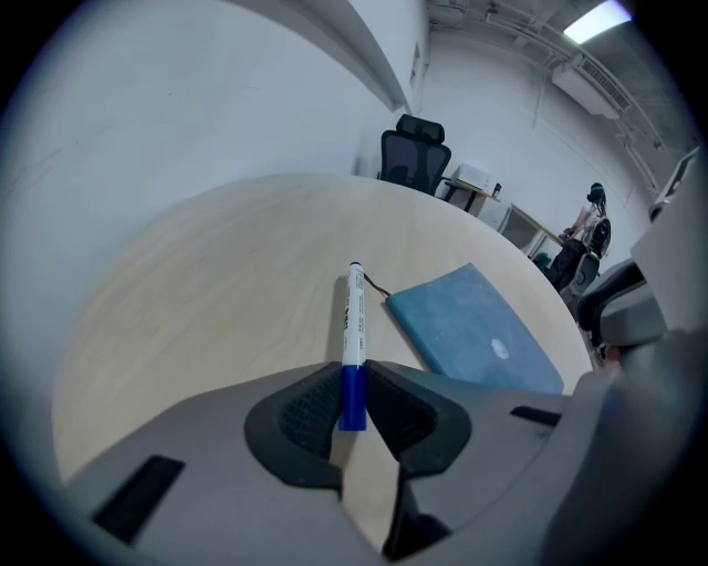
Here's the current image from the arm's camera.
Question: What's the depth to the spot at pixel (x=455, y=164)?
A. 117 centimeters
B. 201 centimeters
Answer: B. 201 centimeters

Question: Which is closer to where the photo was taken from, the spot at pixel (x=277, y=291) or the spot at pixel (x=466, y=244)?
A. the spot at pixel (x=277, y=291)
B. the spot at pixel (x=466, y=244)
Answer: A. the spot at pixel (x=277, y=291)

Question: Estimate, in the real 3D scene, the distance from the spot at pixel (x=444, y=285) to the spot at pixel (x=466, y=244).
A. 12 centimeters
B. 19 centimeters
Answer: B. 19 centimeters

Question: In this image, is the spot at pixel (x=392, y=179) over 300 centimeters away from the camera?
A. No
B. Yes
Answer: A. No

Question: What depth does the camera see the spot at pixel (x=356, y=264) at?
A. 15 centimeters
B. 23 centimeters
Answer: A. 15 centimeters

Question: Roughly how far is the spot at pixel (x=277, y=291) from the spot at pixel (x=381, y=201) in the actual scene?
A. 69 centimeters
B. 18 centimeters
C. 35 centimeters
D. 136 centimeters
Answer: C. 35 centimeters

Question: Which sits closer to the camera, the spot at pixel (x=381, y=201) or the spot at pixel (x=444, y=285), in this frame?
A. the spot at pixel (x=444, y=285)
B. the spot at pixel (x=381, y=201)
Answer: A. the spot at pixel (x=444, y=285)

